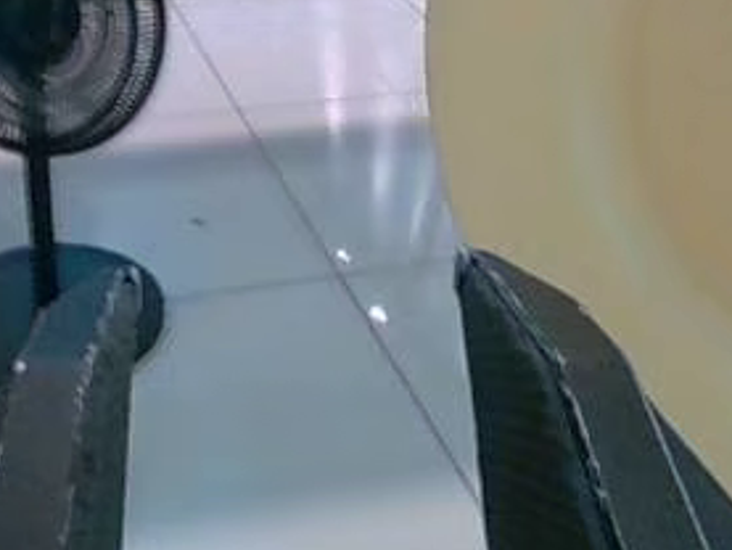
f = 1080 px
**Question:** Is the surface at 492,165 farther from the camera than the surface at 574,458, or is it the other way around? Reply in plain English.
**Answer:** Comparing the surface at 574,458 and the surface at 492,165, the more distant object is the surface at 492,165.

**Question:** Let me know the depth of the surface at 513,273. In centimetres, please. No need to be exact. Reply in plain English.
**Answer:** The image puts the surface at 513,273 at a depth of 10 centimeters.

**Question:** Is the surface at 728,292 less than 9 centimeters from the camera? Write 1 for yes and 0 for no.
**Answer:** 0

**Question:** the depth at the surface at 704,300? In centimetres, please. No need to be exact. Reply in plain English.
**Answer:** The distance between the lens and the surface at 704,300 is 19 centimeters.

